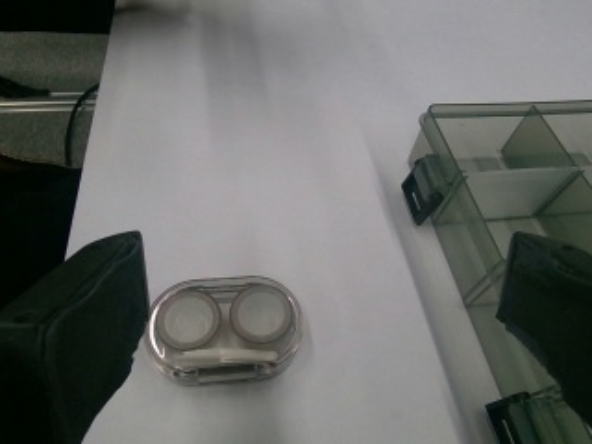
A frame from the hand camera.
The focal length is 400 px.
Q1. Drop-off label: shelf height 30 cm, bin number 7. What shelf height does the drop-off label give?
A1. The label gives a shelf height of 30 cm.

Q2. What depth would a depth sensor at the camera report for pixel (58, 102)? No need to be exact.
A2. Approx. 1.28 metres

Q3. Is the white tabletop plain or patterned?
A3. The white tabletop is plain, with only soft shadows on it.

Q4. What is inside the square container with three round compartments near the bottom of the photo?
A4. The small container near the bottom is a rounded oval with two round compartments, not a square one with three.

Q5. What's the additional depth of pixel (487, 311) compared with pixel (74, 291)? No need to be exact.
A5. Approx. 0.11 metres

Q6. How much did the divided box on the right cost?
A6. The photo can't tell us what the divided box cost.

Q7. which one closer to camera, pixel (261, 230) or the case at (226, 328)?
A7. The case at (226, 328)

